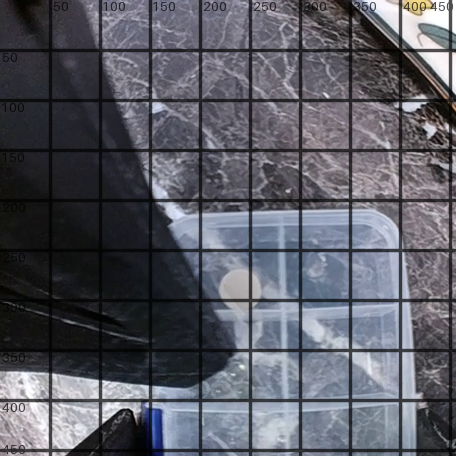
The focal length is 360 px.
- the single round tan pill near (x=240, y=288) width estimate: 1.3 centimetres
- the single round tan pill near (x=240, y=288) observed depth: 10.9 centimetres
